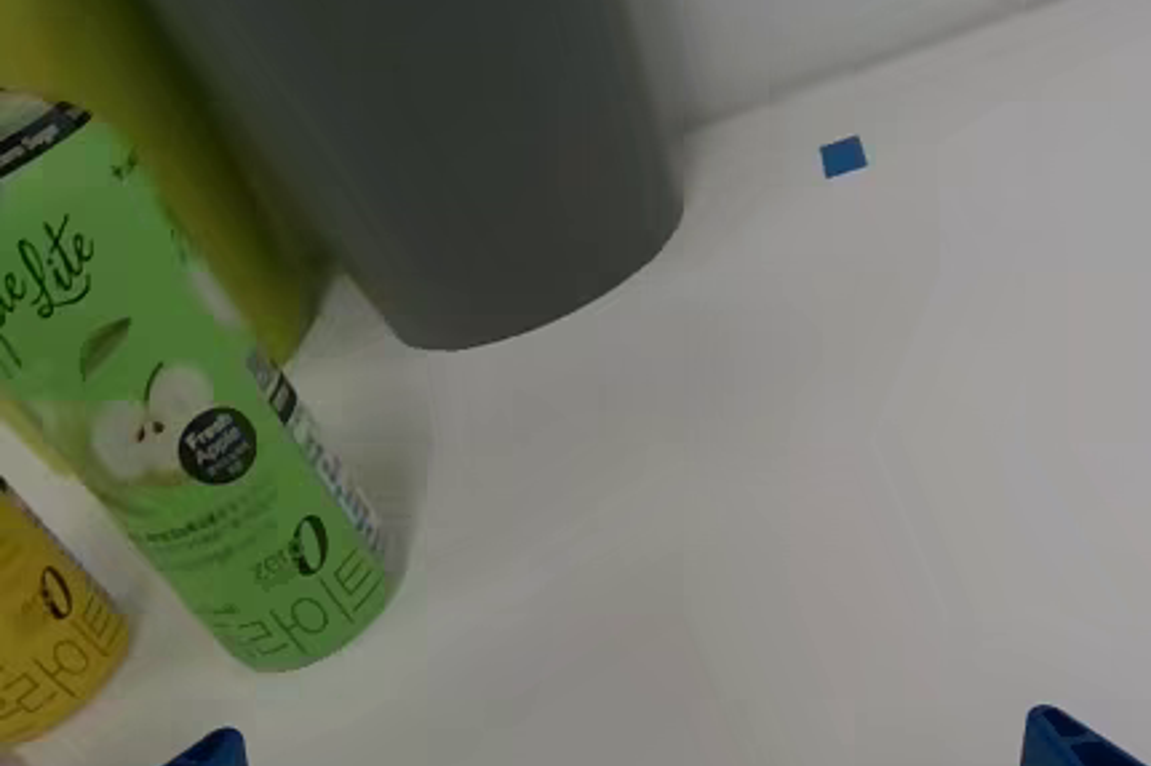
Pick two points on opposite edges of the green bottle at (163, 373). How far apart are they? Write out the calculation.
Real span ~ 5.8 cm
Edges: (54, 447), (243, 321)
Apparent span = sqrt((243 - 54)**2 + (447 - 321)**2) = 227 px
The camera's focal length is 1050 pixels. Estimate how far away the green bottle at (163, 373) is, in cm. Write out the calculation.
Depth = focal length * real span / apparent span = 1050 * 5.8 / 227 = 26.8 cm
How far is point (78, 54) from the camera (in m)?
0.419
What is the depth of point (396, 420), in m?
0.431
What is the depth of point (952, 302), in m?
0.351
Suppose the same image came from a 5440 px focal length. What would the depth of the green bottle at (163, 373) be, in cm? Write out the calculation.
Depth = focal length * real span / apparent span = 5440 * 5.8 / 227 = 139.0 cm
